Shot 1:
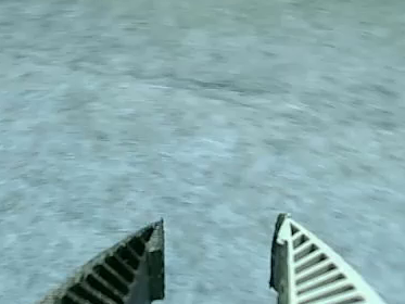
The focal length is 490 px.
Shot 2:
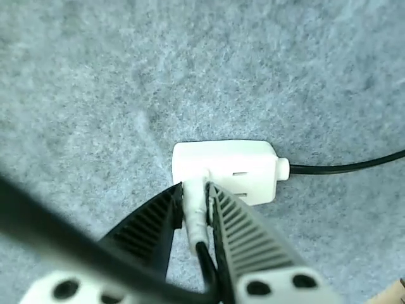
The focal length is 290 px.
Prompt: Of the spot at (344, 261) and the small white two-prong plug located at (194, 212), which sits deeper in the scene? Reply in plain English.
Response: That would be the spot at (344, 261).

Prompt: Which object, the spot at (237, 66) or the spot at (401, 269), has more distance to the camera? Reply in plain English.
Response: That would be the spot at (401, 269).

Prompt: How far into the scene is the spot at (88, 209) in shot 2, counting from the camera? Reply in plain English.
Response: About 144 mm from the camera.

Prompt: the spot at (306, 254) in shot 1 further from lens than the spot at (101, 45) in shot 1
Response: No.

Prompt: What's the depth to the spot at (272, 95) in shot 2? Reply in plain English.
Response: It's roughly 124 mm from the lens.

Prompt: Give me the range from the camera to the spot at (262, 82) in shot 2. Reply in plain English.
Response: 120 mm from the camera.

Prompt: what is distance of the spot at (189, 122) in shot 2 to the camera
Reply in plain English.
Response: The spot at (189, 122) in shot 2 sits about 126 mm away.

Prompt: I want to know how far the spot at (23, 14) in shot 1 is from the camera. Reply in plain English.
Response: About 291 mm.

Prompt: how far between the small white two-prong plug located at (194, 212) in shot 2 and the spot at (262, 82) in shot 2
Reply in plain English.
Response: It comes to 62 mm.

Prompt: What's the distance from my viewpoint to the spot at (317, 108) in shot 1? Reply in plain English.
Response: 214 mm from the camera.

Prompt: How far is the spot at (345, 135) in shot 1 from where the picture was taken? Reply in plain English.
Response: 204 mm.

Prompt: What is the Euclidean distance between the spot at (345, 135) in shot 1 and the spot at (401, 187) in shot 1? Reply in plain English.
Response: Straight line: 30 mm.

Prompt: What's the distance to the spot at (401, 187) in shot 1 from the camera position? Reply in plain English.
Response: Somewhere near 189 mm.

